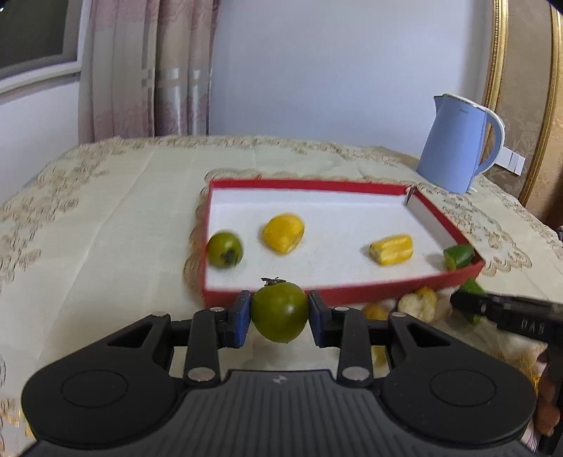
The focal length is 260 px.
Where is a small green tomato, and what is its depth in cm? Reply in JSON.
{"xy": [224, 249], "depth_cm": 22.8}
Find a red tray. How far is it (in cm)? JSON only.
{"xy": [387, 290], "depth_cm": 21.7}
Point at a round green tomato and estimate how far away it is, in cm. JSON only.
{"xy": [280, 312], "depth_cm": 12.9}
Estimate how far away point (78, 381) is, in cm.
4.6
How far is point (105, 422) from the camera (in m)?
0.04
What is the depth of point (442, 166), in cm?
52.9
